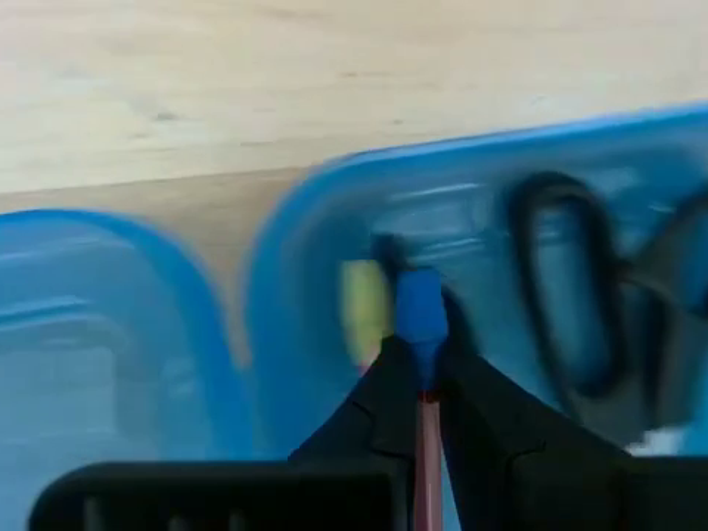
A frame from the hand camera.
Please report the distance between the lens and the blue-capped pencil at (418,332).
3.9 in
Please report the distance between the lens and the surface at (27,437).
4.7 in
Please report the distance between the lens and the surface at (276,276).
4.7 in
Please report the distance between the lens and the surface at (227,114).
4.5 in
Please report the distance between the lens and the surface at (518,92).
4.7 in
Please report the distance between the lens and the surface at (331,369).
4.8 in
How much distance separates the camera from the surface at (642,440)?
5.0 in
